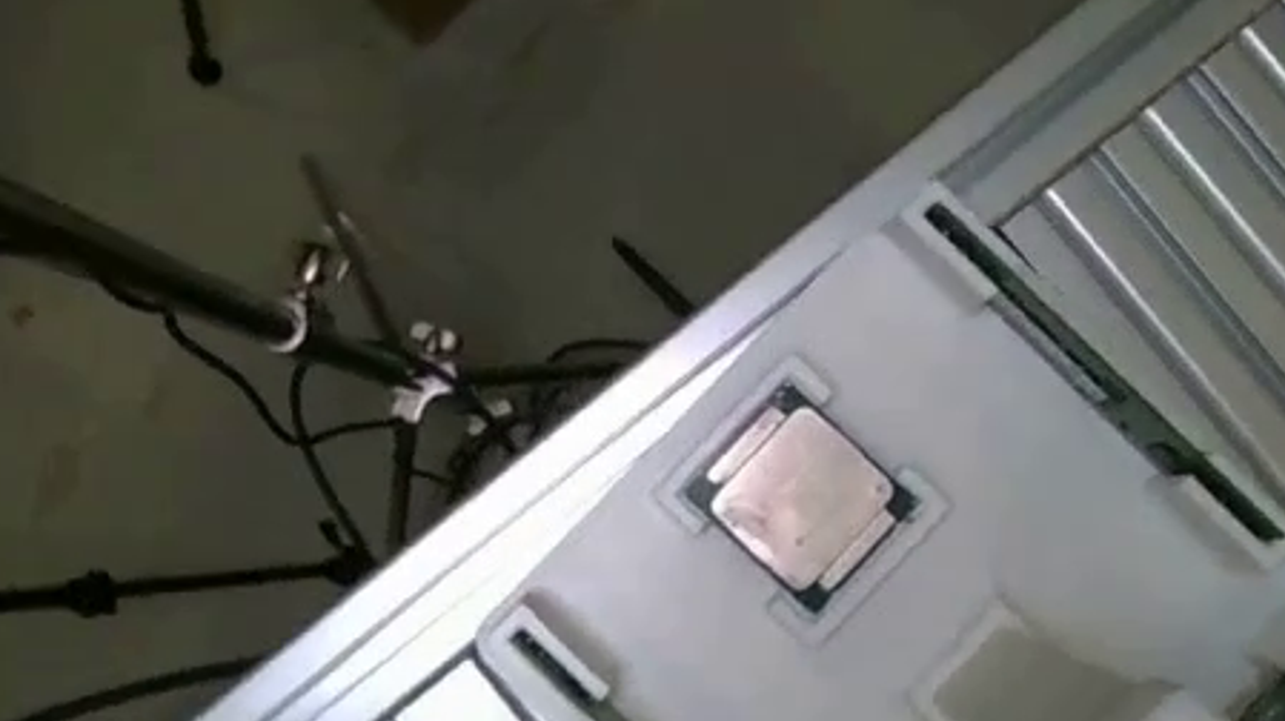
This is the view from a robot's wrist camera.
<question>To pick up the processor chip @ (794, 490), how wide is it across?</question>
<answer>5.0cm.</answer>
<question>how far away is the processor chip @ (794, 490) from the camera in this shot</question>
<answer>32.2cm.</answer>
